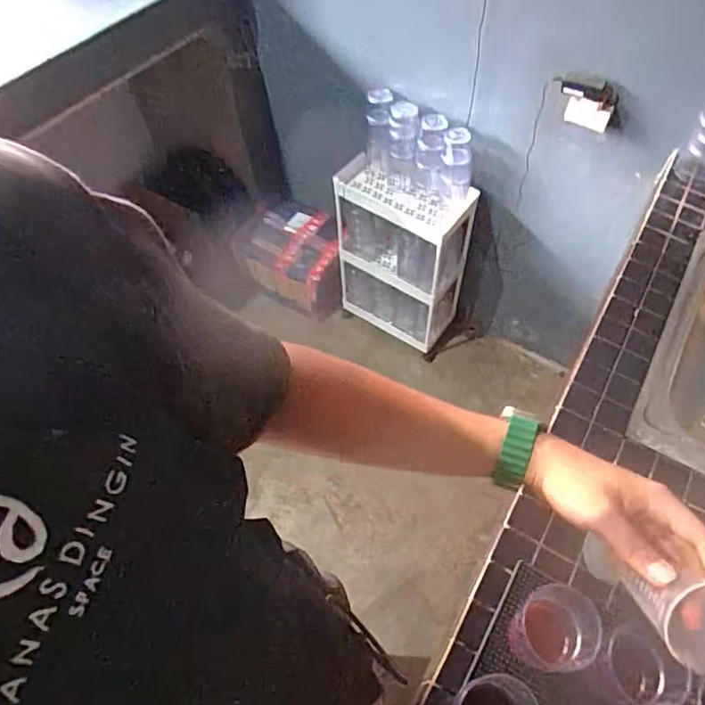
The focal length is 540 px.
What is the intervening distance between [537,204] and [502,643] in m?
1.269

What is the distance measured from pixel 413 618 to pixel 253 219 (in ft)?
4.595

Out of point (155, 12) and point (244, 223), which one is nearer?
point (155, 12)

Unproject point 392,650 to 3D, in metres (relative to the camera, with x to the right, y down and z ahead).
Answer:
(0.115, 0.780, 1.394)

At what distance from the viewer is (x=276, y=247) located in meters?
1.918

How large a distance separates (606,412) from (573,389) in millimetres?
64

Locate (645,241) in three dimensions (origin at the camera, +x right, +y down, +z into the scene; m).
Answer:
(0.574, -0.214, 0.989)

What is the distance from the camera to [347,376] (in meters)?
0.454

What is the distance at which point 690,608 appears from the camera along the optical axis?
34.4 centimetres

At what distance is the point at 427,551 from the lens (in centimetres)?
153.0

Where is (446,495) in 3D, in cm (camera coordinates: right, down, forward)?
(28.8, 42.4, 156.8)

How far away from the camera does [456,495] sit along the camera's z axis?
1556 millimetres

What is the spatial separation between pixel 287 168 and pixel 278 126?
0.576 ft

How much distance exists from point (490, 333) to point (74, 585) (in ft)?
5.996

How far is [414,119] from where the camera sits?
141.7 cm

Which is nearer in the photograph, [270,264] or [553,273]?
[553,273]

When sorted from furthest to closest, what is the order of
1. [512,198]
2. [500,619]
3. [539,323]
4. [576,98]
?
[539,323], [512,198], [576,98], [500,619]

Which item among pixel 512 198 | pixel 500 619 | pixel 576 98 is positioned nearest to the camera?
pixel 500 619

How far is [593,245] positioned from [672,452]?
930 mm

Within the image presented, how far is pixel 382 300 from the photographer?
1882mm

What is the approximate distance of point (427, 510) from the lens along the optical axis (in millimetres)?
1572

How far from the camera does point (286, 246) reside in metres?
1.924

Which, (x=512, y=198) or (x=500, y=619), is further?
(x=512, y=198)
